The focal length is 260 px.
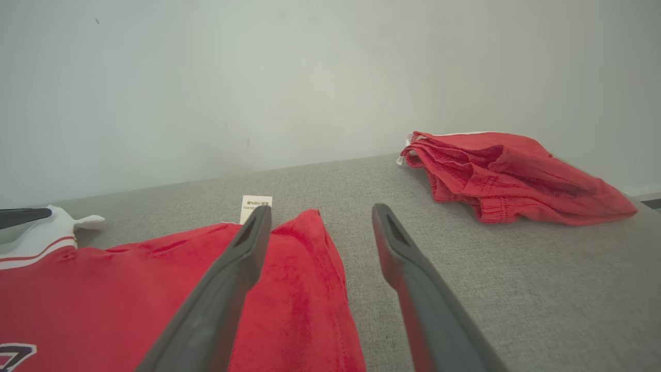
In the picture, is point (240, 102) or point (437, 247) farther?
point (240, 102)

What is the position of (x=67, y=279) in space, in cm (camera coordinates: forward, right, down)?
(19.1, -20.9, 5.9)

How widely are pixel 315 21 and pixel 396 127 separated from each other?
239 millimetres

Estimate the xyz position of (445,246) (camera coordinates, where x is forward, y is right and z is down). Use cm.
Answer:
(20.3, 9.2, 3.3)

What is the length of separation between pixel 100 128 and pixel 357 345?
0.63m

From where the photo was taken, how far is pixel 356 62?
0.45m

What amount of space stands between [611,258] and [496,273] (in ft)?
0.31

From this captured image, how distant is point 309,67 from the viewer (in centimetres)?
45.4

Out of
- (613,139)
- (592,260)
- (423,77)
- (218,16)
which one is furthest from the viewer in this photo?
(613,139)

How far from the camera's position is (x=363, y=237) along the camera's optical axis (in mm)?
218

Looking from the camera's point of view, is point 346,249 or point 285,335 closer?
point 285,335

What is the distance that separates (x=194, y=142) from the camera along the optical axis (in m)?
0.51

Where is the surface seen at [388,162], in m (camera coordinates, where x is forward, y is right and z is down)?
(0.347, 0.079, -0.059)

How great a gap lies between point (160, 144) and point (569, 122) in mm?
864

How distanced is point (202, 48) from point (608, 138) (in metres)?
0.87

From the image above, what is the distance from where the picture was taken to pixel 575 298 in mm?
158

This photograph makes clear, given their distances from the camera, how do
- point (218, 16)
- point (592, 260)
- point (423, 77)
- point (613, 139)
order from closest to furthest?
point (592, 260) < point (218, 16) < point (423, 77) < point (613, 139)

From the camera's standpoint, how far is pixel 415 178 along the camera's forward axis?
29.8 cm

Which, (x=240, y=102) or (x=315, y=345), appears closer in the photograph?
(x=315, y=345)

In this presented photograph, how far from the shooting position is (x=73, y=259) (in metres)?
0.20

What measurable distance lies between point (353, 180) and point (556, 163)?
7.45 inches

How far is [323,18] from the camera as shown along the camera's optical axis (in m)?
0.42

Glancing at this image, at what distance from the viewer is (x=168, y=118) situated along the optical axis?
48.4 cm
